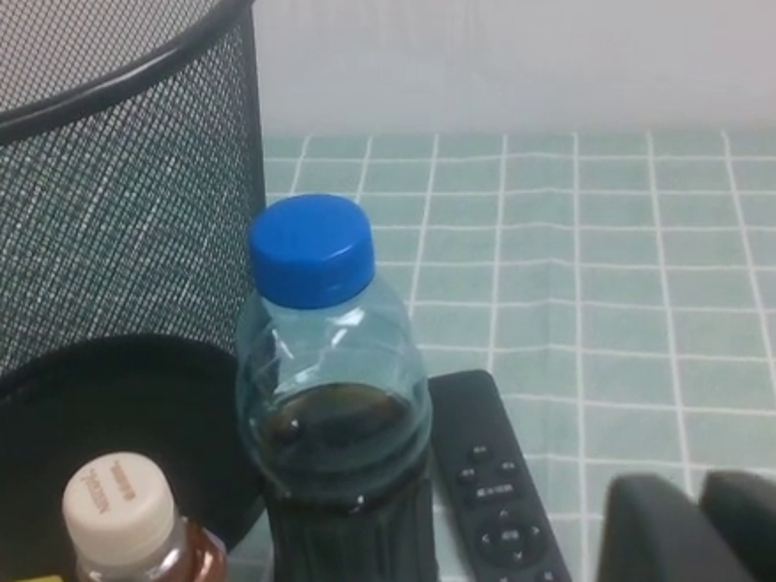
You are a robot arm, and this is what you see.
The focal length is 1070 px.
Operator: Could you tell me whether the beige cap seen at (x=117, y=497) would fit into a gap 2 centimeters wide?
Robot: No
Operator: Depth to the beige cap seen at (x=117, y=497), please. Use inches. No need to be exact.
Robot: About 14 inches
